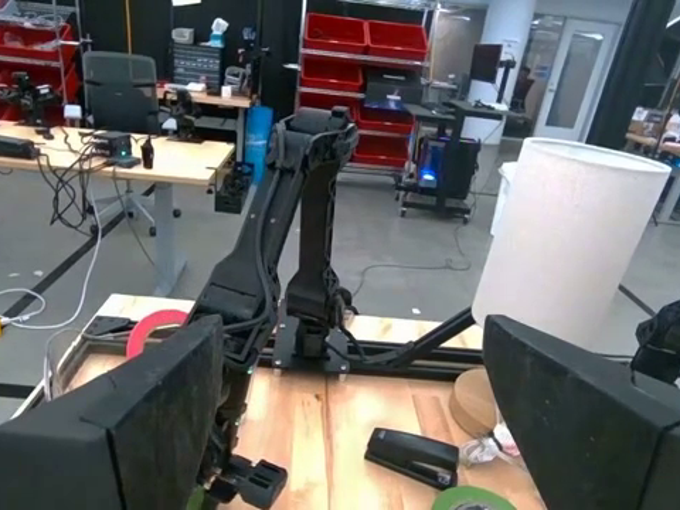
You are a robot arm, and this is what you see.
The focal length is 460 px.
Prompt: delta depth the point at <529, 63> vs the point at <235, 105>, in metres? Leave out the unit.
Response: 0.88

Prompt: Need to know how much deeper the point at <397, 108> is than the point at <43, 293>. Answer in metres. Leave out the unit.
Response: 1.99

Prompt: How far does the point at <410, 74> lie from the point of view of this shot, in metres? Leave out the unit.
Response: 4.43

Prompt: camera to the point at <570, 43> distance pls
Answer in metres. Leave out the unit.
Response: 4.62

